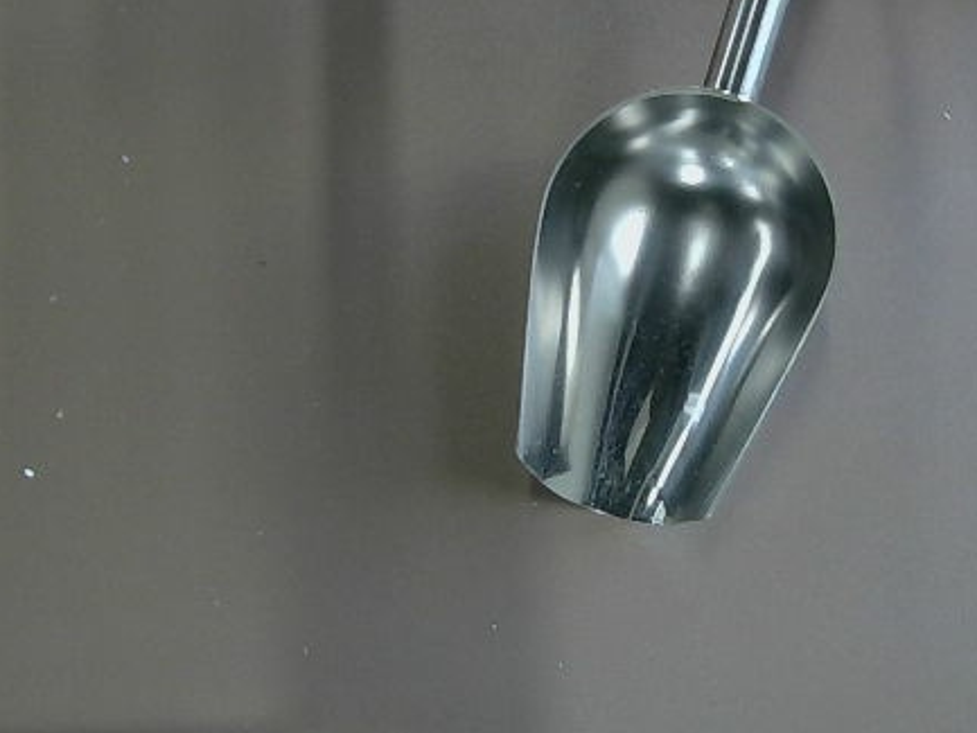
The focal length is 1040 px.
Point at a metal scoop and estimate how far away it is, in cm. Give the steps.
Position in the image: (673, 325)
Opposite edges: (583, 133), (825, 182)
Size in pixels = sqrt((825 - 583)^2 + (182 - 133)^2) = 247 px
Real size ≈ 8.0 cm
Distance = focal length * real size / size in pixels = 1040 * 8.0 / 247 = 33.7 cm
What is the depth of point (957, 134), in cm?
37.8
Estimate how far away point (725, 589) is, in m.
0.366
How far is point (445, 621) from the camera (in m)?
0.368
